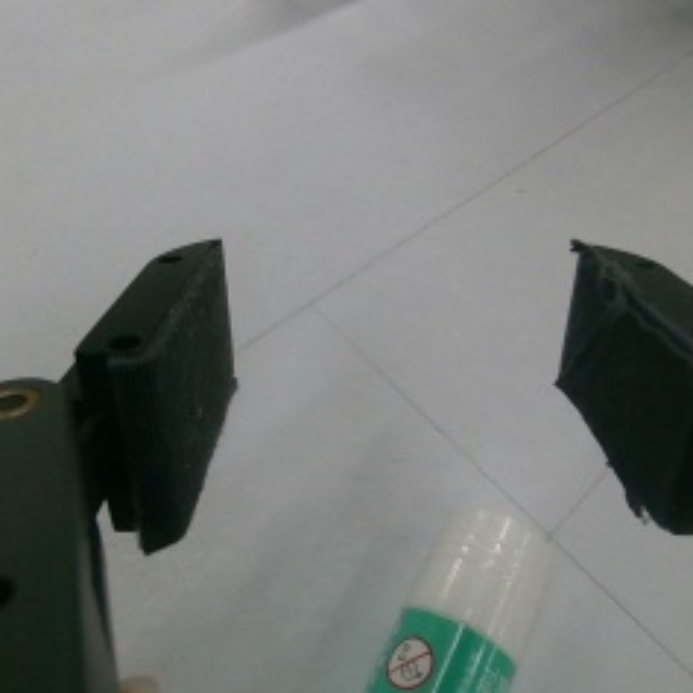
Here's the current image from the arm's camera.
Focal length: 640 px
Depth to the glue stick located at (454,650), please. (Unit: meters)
0.119 m.
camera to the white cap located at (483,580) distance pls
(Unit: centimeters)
12.8 cm.
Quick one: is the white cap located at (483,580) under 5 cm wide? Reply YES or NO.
YES.
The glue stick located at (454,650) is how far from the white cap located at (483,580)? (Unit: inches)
0.6 in.
